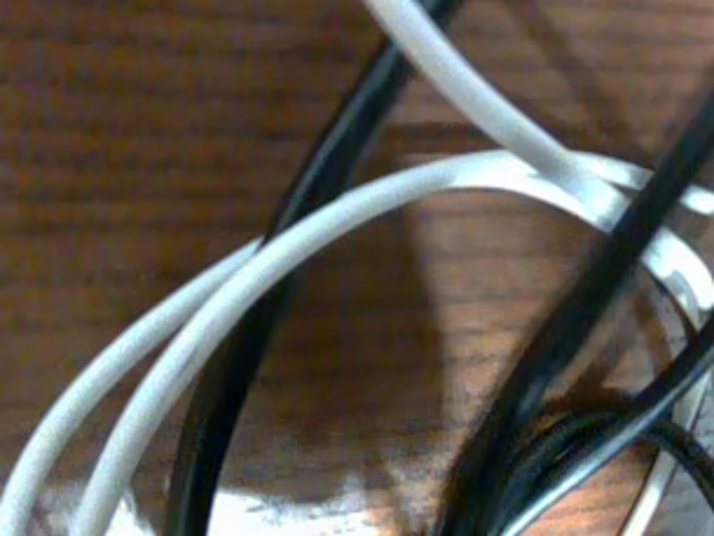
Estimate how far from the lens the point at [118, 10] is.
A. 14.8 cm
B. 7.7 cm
B

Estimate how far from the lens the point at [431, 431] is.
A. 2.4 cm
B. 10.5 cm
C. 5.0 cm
B

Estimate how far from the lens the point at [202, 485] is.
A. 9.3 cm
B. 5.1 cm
A

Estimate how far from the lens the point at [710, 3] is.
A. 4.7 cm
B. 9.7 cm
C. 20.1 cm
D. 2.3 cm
B

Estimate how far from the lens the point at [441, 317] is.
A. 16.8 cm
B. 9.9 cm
B

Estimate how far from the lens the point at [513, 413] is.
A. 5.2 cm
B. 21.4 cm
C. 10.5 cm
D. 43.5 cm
C

